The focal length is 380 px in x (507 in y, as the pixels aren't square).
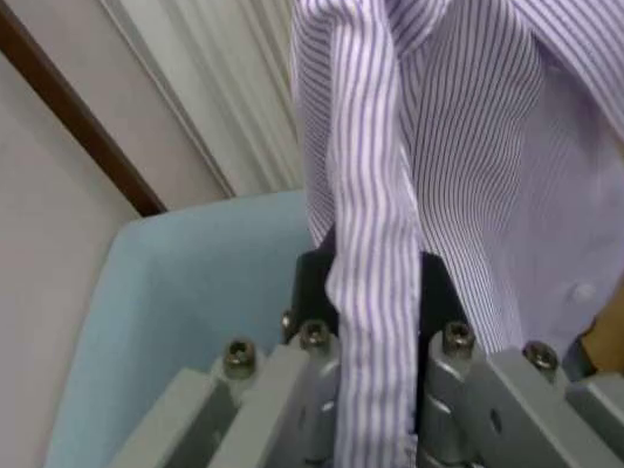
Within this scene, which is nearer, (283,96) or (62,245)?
(62,245)

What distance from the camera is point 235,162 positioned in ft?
4.376

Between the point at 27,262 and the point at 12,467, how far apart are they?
0.221m

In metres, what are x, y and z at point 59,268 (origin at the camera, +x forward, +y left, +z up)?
(0.629, 0.407, -0.042)

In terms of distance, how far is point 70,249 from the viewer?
662mm

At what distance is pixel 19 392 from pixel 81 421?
8.2 cm

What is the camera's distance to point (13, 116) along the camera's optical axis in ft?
2.148

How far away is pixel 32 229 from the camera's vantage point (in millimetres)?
612

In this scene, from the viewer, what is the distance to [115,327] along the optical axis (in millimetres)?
648

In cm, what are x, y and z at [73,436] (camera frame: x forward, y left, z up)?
(53.6, 33.3, -21.3)

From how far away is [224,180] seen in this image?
1266 mm

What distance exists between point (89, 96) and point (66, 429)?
1.877 feet

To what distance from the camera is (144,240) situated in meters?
0.730

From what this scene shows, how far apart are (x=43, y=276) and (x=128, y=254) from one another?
0.141 metres

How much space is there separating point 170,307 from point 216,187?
0.572 m

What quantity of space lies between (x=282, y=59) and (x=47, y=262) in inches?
31.94

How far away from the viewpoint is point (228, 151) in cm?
131.5

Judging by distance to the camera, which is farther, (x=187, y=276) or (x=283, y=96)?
(x=283, y=96)

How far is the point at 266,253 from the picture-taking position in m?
0.712

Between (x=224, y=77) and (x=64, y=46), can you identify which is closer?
(x=64, y=46)

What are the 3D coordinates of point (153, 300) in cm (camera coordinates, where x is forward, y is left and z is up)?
(68.2, 27.8, -8.8)
